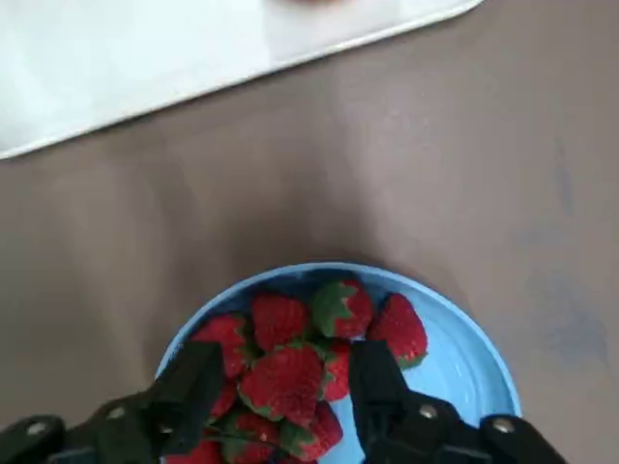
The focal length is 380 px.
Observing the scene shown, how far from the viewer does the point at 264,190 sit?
0.20 metres

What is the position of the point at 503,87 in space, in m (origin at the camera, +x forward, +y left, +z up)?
(0.187, -0.096, 0.075)

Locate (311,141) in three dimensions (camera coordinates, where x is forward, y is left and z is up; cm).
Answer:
(19.7, 0.0, 5.0)

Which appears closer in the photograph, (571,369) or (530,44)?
(530,44)

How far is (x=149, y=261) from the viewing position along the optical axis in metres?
0.21

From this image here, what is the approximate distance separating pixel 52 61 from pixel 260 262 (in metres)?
0.15

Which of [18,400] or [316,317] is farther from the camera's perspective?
[18,400]

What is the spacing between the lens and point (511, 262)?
7.94 inches

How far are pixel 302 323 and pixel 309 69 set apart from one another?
5.09 inches

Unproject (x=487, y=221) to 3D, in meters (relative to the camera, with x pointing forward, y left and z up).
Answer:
(0.199, -0.094, 0.008)

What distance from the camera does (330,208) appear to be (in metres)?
0.20

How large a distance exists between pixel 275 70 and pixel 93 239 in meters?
0.14

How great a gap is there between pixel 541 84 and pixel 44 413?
342 millimetres

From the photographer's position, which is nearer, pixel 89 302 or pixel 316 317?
pixel 316 317

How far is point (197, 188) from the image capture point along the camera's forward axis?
20.4cm

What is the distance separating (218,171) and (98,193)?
70 mm

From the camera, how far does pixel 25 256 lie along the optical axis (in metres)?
0.22

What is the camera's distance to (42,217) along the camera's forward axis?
0.21 m

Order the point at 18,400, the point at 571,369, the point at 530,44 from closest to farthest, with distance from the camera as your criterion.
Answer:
the point at 530,44 < the point at 571,369 < the point at 18,400

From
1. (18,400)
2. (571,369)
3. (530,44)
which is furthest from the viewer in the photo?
(18,400)

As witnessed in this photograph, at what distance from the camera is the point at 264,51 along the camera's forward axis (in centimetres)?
18.9

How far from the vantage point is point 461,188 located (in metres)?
0.20

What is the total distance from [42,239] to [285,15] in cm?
18.3
